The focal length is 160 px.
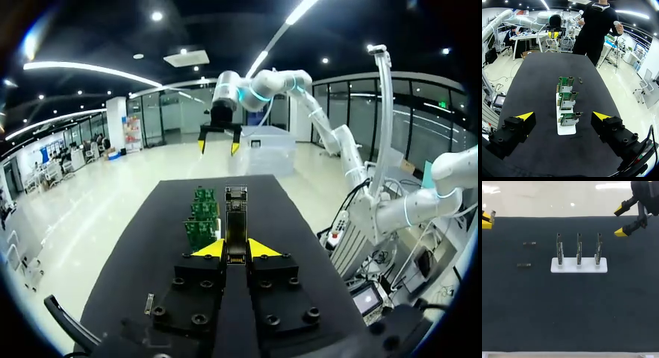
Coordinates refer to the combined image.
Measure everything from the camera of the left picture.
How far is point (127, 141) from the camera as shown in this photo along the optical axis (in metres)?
4.818

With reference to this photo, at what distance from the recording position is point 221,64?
3.576 metres

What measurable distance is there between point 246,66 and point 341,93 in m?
3.087

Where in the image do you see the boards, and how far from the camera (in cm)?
[201,217], 40.0 cm

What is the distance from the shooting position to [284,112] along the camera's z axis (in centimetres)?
534.8

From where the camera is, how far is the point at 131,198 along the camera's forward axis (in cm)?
213.1

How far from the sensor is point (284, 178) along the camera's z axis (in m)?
2.807

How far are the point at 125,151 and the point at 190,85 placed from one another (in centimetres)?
355.5

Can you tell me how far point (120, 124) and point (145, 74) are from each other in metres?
2.445

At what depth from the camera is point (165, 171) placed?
3.145 metres

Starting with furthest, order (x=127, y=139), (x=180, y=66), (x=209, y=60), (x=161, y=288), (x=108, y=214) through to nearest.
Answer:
(x=127, y=139)
(x=209, y=60)
(x=180, y=66)
(x=108, y=214)
(x=161, y=288)

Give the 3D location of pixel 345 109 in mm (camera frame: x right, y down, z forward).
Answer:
(3178, -2198, 3622)

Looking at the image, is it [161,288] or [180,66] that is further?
[180,66]

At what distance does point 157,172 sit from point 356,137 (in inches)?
205.52

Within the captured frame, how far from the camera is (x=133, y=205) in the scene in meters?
1.969

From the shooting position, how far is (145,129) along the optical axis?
508.3 centimetres

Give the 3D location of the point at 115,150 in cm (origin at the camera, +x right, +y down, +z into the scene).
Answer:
(-485.4, -121.5, 458.3)

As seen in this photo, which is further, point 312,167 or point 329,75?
point 329,75

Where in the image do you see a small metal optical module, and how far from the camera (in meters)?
(236, 220), 0.114 meters
